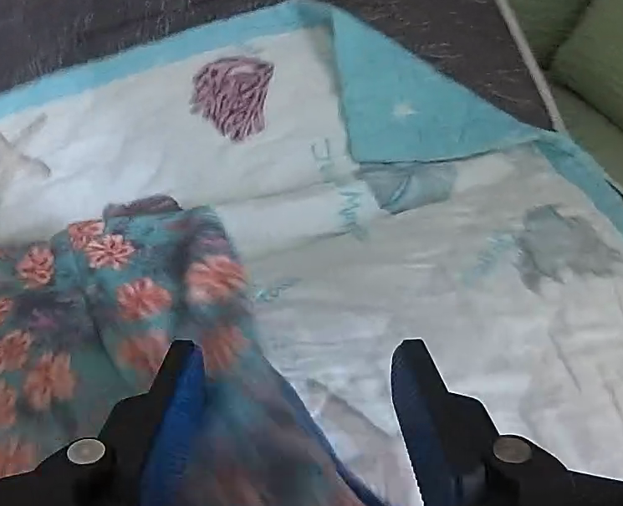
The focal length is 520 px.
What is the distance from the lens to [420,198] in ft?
1.508

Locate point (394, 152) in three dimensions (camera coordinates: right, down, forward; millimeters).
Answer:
(84, -100, 510)

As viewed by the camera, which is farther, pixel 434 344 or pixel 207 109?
pixel 207 109

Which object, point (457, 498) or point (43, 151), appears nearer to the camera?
point (457, 498)

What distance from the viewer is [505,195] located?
449mm

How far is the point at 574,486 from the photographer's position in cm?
6.7

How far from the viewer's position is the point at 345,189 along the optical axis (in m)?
0.489

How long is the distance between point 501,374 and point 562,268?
12.4 centimetres

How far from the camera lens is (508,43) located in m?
0.580

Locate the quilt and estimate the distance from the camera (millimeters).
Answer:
[506,304], 352 millimeters

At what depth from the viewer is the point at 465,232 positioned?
0.413 m

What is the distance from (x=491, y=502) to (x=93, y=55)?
617mm

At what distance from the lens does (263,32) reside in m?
0.550

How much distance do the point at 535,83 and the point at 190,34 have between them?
1.379 feet

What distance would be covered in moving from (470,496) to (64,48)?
25.43 inches

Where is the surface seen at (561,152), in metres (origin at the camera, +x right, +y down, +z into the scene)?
(0.266, -0.103, 0.497)

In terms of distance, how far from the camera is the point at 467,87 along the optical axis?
55.5 centimetres

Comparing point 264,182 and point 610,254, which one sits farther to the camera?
point 264,182
